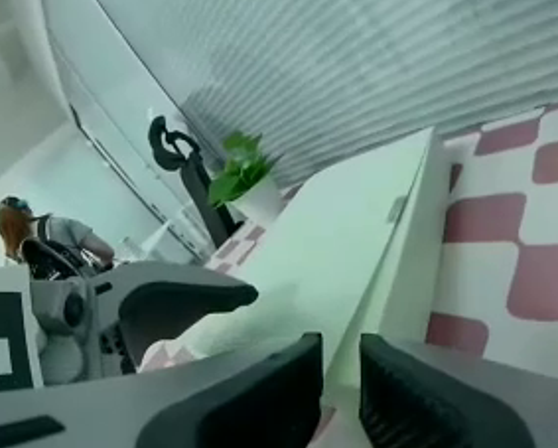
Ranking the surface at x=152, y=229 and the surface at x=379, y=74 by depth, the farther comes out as the surface at x=152, y=229.
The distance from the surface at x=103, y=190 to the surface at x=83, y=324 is 383 cm.
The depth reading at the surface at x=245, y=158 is 60 cm.
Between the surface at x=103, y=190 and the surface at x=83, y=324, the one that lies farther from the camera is the surface at x=103, y=190.
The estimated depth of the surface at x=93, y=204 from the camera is 336 cm.
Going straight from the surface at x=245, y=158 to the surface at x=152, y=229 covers 339 cm.
